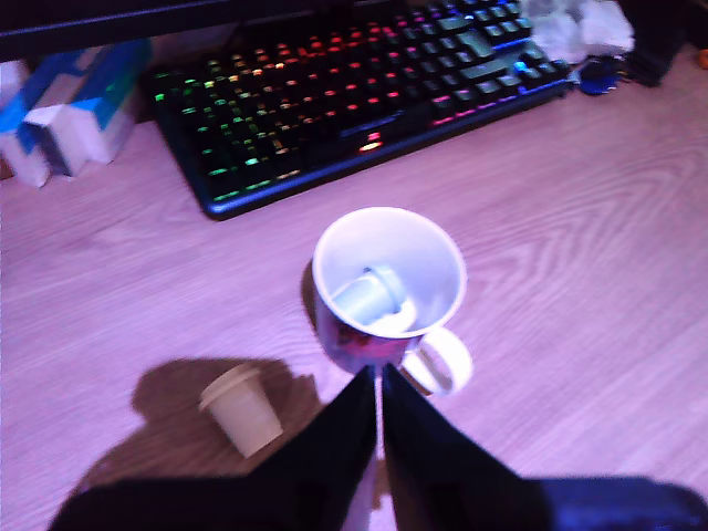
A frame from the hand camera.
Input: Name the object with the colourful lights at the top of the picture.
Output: It is a black computer keyboard with multicoloured backlighting.
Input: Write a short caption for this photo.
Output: A gripper reaches over a wooden desk where a white mug holds a small cup-shaped object, with a similar one lying nearby and a backlit keyboard behind.
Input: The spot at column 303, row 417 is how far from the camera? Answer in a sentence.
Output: Its depth is about 11.8 inches.
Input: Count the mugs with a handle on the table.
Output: There is one mug with a handle.
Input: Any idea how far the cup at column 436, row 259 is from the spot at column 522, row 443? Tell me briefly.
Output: Somewhere around 5.0 inches.
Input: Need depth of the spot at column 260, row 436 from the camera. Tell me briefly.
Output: Estimated at 10.7 inches.
